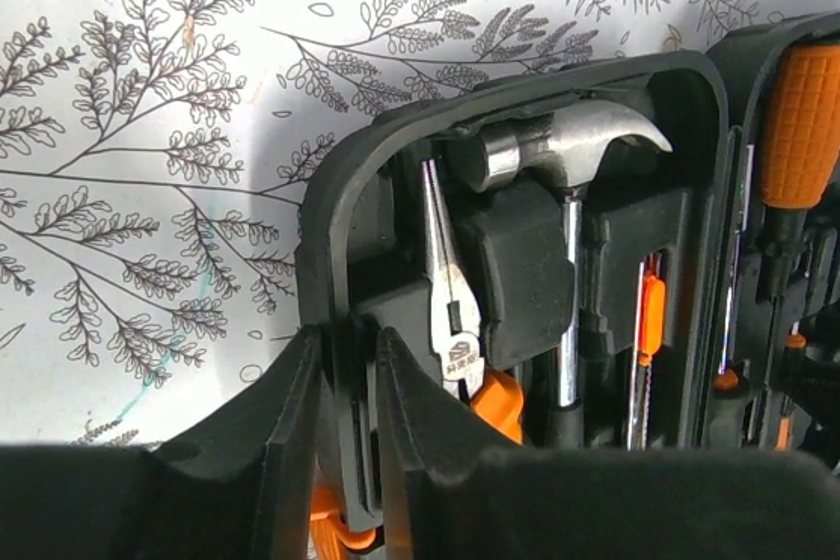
[request] how far forward must the claw go to be level with the hammer
[reply] 5 cm
[request] from the fingertips, is the thick screwdriver near (x=801, y=141) under 30 cm away
[reply] yep
[request] Relative to the TCP, is the hammer off to the right?
[reply] yep
